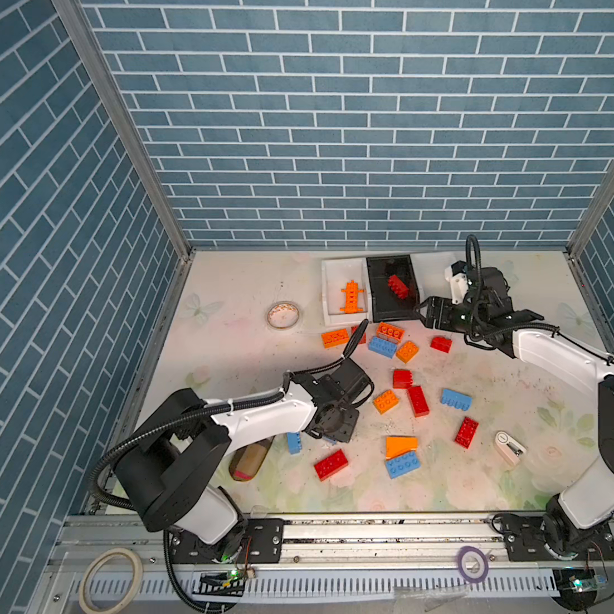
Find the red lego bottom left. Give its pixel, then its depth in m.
(327, 466), 0.834 m
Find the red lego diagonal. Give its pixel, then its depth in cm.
(396, 286), 111.7 cm
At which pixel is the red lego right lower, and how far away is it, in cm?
(464, 435), 86.6 cm
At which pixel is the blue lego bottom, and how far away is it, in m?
(400, 465), 0.828 m
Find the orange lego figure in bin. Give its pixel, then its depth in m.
(352, 290), 1.117 m
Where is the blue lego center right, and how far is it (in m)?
(454, 399), 0.910 m
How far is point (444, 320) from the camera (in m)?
0.82
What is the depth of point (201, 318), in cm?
107.7
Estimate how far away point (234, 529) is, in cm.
64.0
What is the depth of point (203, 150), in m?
1.02
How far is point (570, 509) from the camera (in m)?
0.64
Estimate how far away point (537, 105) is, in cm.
93.2
